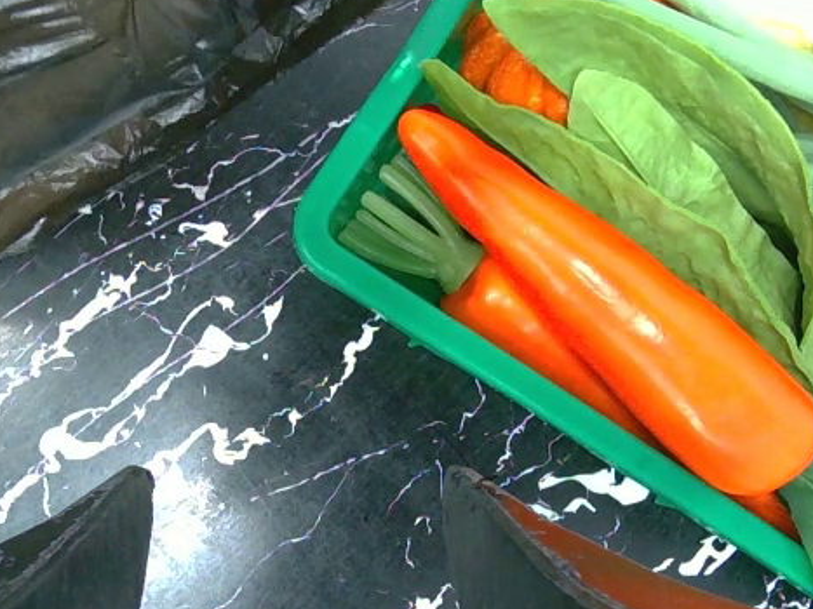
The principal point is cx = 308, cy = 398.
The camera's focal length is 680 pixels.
Determine where the carrot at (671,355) lies with respect to the gripper's fingertips, reporting x, y, z in cm with camera axes x right, y up, z backward.
(11.9, 3.3, -7.0)

